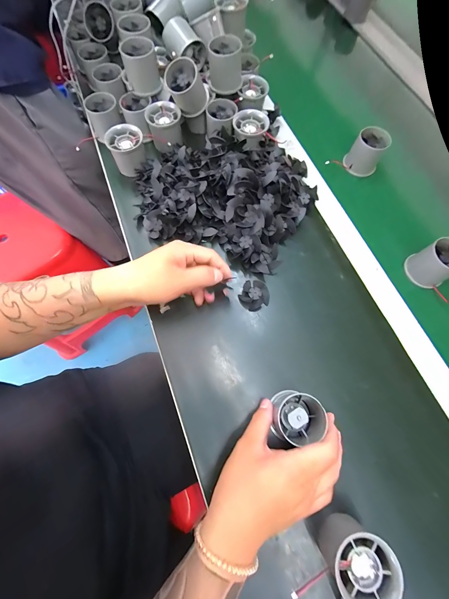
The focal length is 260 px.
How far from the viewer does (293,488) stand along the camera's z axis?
23.2cm

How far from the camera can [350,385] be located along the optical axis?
367 mm

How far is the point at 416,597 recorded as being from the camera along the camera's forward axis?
0.865ft

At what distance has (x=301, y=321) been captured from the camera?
387 millimetres

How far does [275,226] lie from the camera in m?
0.373

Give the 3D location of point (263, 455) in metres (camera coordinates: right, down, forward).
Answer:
(0.038, 0.153, 0.253)

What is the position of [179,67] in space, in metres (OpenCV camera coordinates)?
(-0.067, -0.346, 0.385)

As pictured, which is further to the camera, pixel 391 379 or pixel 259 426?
pixel 391 379

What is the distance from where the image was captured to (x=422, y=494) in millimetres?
293

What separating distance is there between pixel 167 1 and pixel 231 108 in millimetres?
229

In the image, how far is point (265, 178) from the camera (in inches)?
14.35

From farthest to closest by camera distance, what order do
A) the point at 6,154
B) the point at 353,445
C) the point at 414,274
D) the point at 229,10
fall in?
1. the point at 6,154
2. the point at 229,10
3. the point at 414,274
4. the point at 353,445

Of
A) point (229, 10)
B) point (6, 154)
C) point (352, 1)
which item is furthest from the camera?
point (352, 1)

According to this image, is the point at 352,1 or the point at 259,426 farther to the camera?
the point at 352,1

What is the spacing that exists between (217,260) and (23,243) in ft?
2.243

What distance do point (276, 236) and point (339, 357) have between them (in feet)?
0.647

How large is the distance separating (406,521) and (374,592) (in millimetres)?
101

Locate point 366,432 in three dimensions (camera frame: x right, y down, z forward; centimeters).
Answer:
(19.0, 17.7, 34.5)

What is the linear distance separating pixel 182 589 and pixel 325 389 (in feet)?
0.876

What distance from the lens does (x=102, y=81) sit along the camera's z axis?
1.438ft

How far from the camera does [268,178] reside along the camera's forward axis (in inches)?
14.33

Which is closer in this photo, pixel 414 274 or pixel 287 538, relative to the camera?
pixel 287 538

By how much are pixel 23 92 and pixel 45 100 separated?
0.112ft
